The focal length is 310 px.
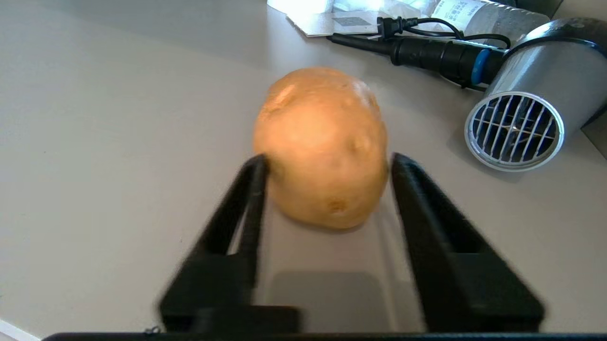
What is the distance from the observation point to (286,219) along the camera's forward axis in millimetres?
145

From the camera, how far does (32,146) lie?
157 millimetres

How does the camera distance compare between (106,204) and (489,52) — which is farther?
(489,52)

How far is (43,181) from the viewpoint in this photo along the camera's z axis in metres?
0.142

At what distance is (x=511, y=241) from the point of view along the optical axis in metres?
0.155

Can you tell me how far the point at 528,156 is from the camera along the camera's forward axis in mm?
177

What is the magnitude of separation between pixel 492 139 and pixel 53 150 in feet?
0.819

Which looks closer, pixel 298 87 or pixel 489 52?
pixel 298 87

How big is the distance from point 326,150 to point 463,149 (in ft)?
0.455

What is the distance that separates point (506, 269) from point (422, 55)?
283 mm

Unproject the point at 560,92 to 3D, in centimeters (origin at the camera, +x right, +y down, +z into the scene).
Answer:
(14.4, -4.4, 16.9)

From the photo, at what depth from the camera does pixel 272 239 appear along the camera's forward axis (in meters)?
0.137

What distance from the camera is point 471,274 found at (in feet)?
0.253

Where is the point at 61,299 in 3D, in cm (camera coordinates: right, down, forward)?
(-8.6, 4.6, 10.7)

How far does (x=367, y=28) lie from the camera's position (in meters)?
0.393

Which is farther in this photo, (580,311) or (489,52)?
(489,52)

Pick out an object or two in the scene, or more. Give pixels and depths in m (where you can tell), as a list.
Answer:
- grey hair dryer [526, 109]: 0.172 m
- beige counter [118, 141]
- tan oval potato [322, 141]: 0.124 m

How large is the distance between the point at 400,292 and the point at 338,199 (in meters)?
0.046
